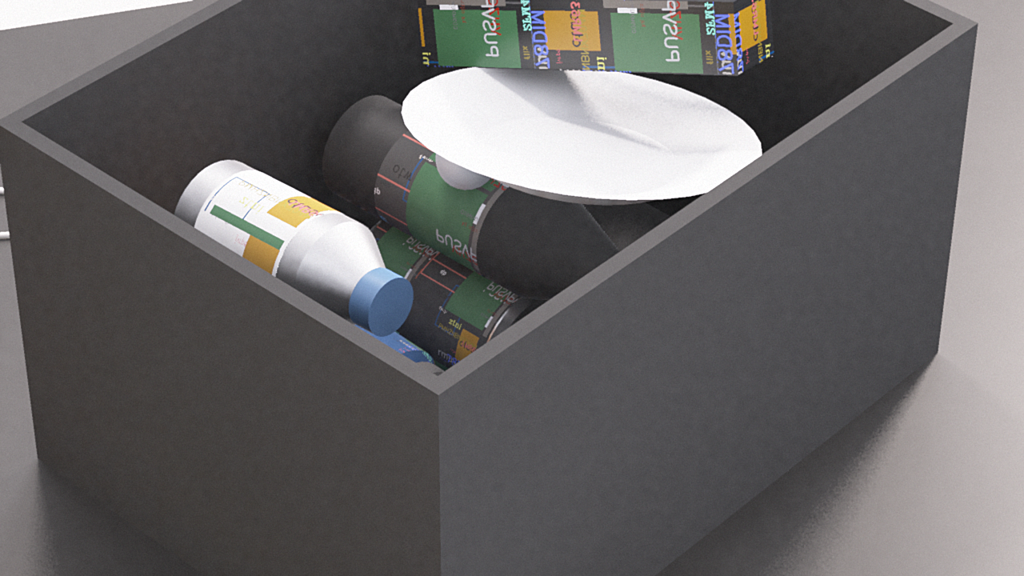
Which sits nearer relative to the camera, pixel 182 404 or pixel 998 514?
pixel 182 404

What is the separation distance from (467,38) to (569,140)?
0.281 feet

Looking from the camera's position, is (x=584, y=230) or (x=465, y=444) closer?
(x=465, y=444)

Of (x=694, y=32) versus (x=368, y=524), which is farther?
(x=694, y=32)

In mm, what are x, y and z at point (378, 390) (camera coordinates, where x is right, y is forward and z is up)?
(-59, 1330, -45)

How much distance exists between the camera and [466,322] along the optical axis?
158.4 cm

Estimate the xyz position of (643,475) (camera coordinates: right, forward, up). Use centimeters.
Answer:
(6.5, 147.1, -9.3)

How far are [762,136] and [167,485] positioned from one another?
39.9 centimetres

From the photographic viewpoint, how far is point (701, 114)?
1565mm

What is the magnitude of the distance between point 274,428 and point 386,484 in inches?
2.96

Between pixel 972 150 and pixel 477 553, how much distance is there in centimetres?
56.5

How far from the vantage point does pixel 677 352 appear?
1.442 m

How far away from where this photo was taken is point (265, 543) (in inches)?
57.74

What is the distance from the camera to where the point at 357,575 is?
1.419 meters

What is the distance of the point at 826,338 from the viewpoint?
1556mm

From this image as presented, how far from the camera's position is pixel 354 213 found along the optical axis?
1699mm

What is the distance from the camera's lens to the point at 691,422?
1484 mm
